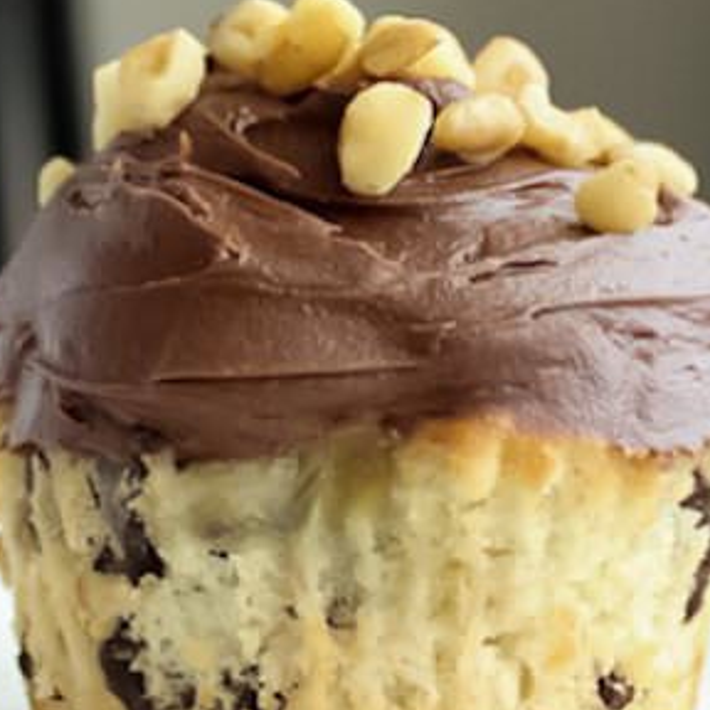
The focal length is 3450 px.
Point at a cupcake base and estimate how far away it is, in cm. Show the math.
Position in the image: (363, 629)
Edge pixels: (23, 622), (703, 637)
Size in pixels = sqrt((703 - 23)^2 + (637 - 622)^2) = 680 px
Actual size: about 5.8 cm
Depth = focal length * actual size / size in pixels = 3450 * 5.8 / 680 = 29.4 cm
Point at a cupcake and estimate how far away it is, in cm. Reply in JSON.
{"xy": [368, 442], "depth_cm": 28.0}
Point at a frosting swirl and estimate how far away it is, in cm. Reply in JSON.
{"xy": [358, 301], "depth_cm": 27.7}
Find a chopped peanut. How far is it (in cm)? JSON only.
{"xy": [383, 136], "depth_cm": 28.2}
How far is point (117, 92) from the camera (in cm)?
29.7
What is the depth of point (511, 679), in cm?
29.6
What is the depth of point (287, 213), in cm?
28.2
